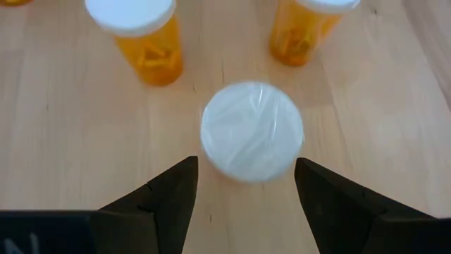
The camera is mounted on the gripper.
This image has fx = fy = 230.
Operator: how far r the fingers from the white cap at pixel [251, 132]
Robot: The white cap at pixel [251, 132] is 19 mm away.
